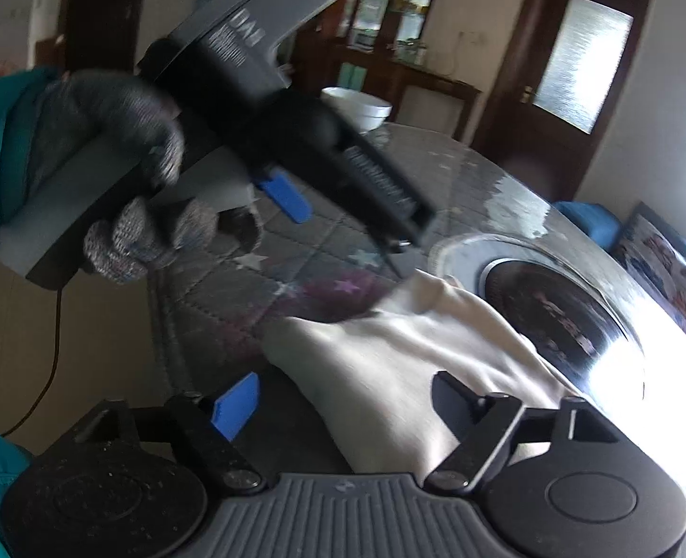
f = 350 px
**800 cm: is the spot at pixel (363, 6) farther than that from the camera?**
No.

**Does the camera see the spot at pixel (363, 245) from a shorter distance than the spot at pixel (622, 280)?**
Yes.

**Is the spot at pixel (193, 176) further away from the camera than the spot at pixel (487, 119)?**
No.

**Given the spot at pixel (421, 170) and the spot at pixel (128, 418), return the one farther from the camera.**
The spot at pixel (421, 170).

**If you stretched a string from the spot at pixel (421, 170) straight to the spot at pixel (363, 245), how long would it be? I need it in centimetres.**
26.9 cm.

